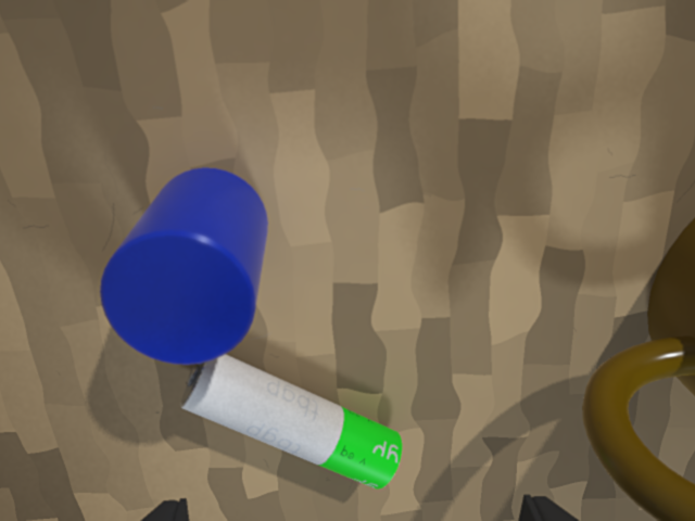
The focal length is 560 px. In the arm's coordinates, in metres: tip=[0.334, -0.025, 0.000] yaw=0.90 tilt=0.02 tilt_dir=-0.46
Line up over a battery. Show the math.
Battery: at (292, 420)
Spot straight below the gripper: (343, 391)
Error right in the picture: about -0.015 m
Error up in the picture: about 0.003 m
Picture right, in the arm's axes = (cos(yaw), sin(yaw)) = (cos(0.90), sin(0.90)) = (0.622, 0.783)
Picture up, in the arm's axes = (-sin(yaw), cos(yaw)) = (-0.783, 0.622)
Move = error right * picture right + error up * picture up = -0.015 * (0.622, 0.783) + 0.003 * (-0.783, 0.622) = (-0.012, -0.010) m
Goal = tip + move = (0.334, -0.025) + (-0.012, -0.010) = (0.322, -0.035) m
Length of the move = sqrt((-0.012)^2 + (-0.010)^2) = 0.016 m
Lined up before moving (within 0.02 m)? 0.016 < 0.02, so yes
